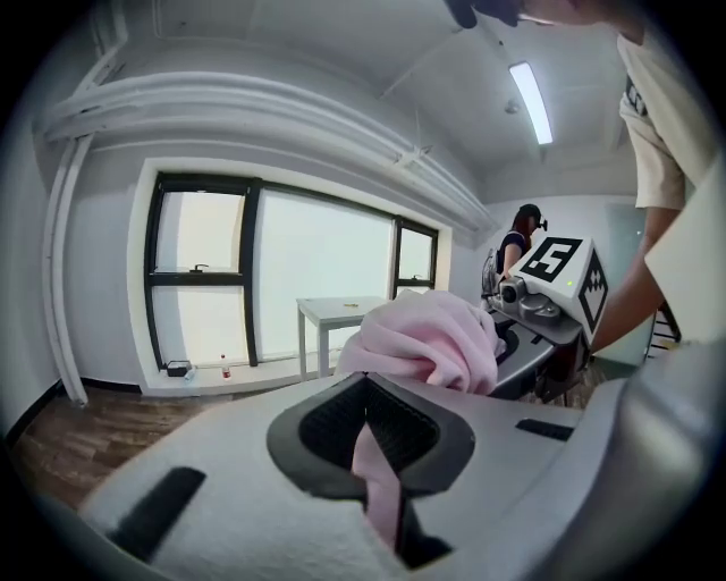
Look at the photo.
Prompt: Distance from camera: which is greater, pixel (503, 229) or pixel (407, 201)? Answer in JSON.
Response: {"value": "pixel (503, 229)"}

Prompt: the depth at pixel (346, 188)? I need it in meters. Answer in JSON.
Response: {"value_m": 1.48}

Prompt: Pixel (444, 182) — depth? I need it in meters. Answer in JSON.
Response: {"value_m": 1.51}

Prompt: At what distance from the camera does pixel (421, 287) appear? I need it in meters. Answer in JSON.
Response: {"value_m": 2.63}

